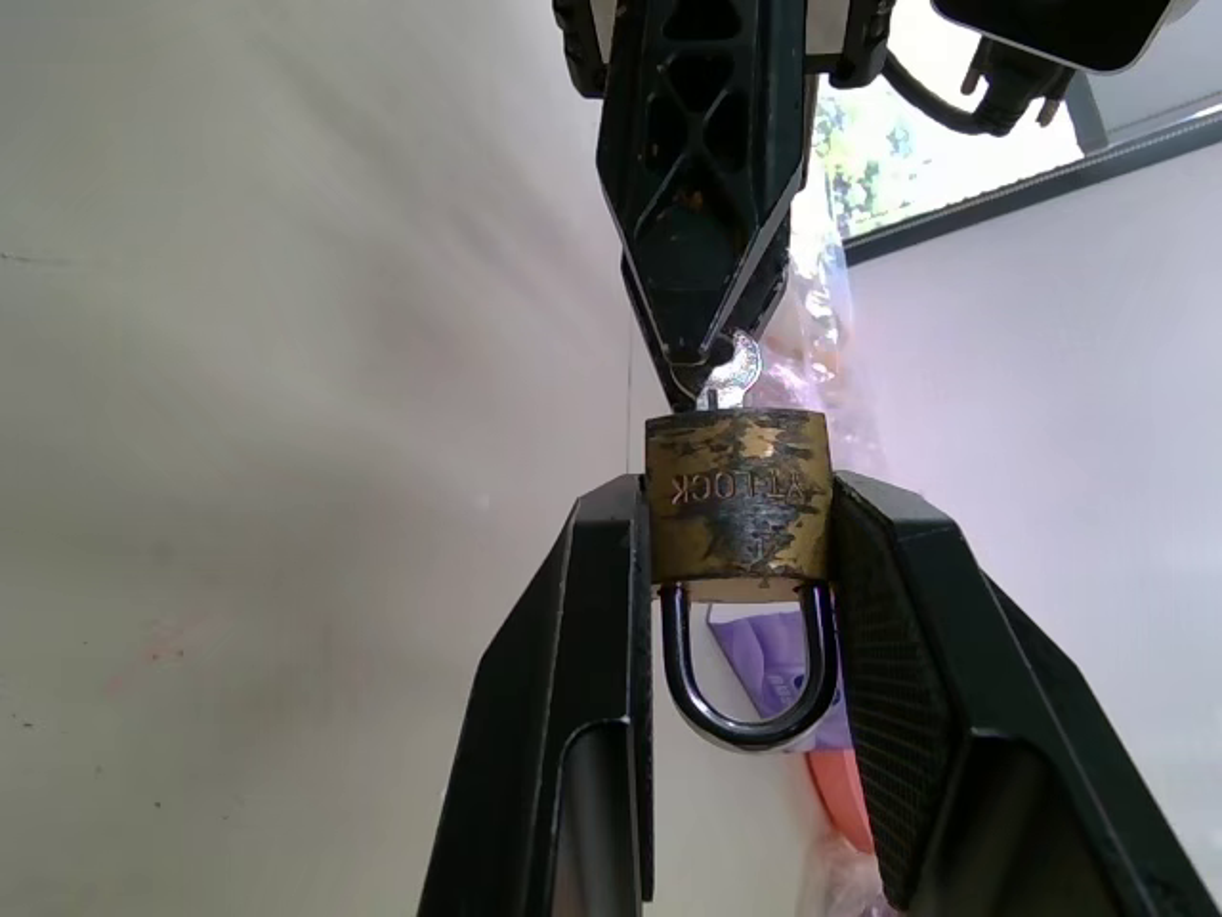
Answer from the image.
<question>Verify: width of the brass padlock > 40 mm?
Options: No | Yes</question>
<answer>No</answer>
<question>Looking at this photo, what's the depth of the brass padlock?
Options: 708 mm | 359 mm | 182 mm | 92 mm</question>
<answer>92 mm</answer>
